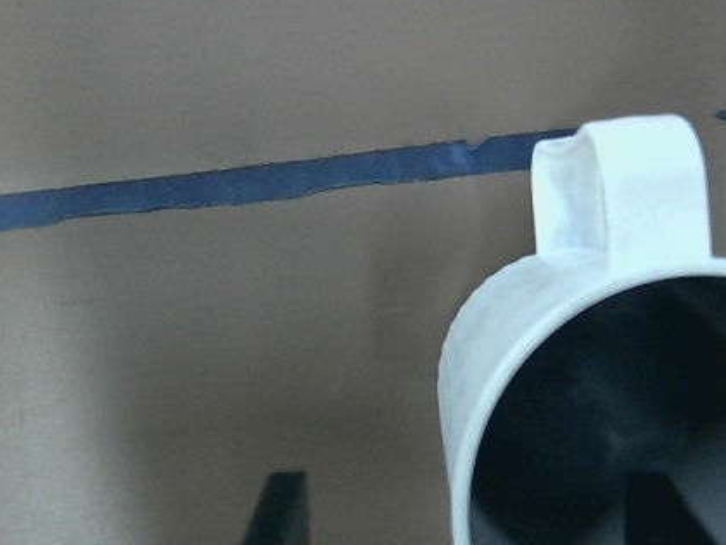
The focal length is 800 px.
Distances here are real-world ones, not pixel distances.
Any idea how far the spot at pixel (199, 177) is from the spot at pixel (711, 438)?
Around 15.2 cm

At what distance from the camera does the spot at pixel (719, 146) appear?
Around 21.9 cm

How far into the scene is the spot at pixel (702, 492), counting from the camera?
Around 19.8 cm

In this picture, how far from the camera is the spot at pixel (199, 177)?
Around 22.4 cm

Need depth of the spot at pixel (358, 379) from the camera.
Around 22.9 cm

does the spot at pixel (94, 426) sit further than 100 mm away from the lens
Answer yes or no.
Yes

